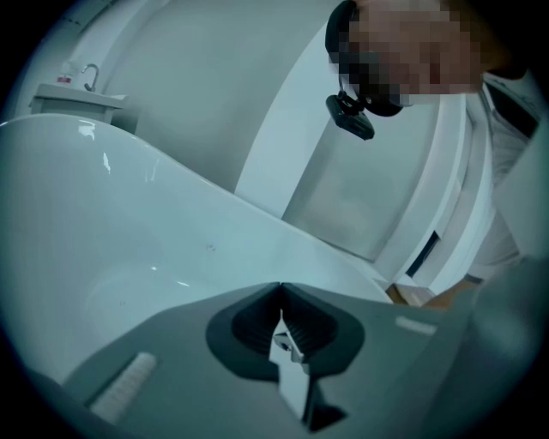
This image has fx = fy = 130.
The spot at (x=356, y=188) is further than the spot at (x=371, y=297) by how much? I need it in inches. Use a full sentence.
Measured from the camera, the spot at (x=356, y=188) sits behind the spot at (x=371, y=297) by 11.3 inches.

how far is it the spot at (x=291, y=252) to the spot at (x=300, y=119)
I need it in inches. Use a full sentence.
Measured point to point, the spot at (x=291, y=252) and the spot at (x=300, y=119) are 18.4 inches apart.

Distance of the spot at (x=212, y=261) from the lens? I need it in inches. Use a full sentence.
The spot at (x=212, y=261) has a depth from the camera of 17.6 inches.

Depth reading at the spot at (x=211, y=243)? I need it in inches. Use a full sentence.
In camera coordinates, the spot at (x=211, y=243) has a depth of 17.1 inches.

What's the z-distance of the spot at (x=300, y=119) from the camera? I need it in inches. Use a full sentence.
As far as I can tell, the spot at (x=300, y=119) is 14.4 inches from the camera.

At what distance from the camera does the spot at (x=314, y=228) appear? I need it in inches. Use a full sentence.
As far as I can tell, the spot at (x=314, y=228) is 27.8 inches from the camera.

